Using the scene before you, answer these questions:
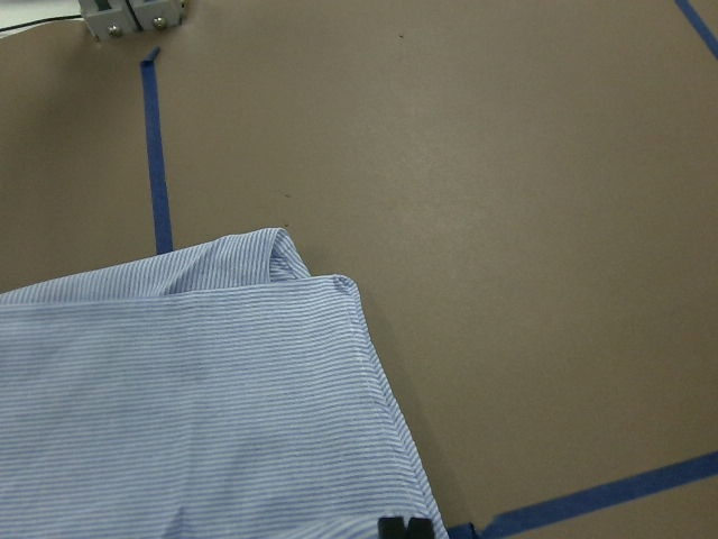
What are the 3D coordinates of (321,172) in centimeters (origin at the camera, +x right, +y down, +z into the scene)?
(-2.5, -6.1, 33.1)

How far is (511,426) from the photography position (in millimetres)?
261

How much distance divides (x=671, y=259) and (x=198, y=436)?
27.8 centimetres

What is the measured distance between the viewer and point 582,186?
1.055ft

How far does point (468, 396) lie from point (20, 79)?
379mm

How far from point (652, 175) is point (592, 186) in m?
0.039

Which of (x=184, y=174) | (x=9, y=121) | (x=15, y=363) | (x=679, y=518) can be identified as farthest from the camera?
(x=9, y=121)

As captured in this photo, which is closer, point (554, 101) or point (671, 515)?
point (671, 515)

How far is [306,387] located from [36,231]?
0.197m

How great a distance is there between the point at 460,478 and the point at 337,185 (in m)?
0.182

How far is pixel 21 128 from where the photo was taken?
353 millimetres

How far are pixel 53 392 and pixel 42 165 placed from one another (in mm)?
156

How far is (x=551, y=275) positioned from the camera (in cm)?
29.6

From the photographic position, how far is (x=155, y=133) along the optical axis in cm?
34.8

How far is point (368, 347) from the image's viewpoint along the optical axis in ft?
0.906

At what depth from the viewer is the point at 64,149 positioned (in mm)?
344

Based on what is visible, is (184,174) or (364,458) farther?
(184,174)

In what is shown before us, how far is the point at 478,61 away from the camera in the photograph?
1.211 feet

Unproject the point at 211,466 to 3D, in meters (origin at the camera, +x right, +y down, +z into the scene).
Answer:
(-0.072, 0.096, 0.250)

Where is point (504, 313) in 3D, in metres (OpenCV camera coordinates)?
(0.080, 0.025, 0.287)

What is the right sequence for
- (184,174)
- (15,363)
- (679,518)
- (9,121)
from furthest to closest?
(9,121) > (184,174) > (15,363) > (679,518)

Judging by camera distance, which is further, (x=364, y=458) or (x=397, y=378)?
(x=397, y=378)

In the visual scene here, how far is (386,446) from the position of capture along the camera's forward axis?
0.810 ft
